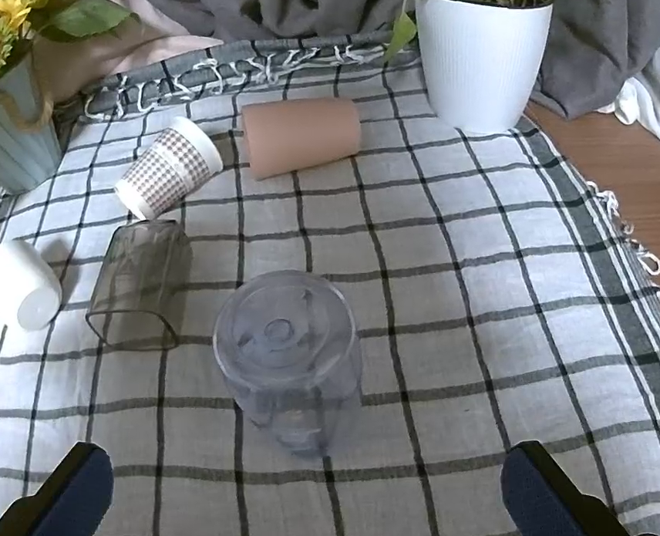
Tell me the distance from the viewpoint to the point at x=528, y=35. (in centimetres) It's 38.1 cm away.
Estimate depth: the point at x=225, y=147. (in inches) 19.9 in.
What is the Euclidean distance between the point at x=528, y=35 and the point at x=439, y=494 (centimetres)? The distance is about 39.5 cm.
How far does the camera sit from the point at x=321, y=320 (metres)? About 0.209 m.
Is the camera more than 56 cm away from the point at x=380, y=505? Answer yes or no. no
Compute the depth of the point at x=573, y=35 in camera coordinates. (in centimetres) Depth: 46.2 cm.
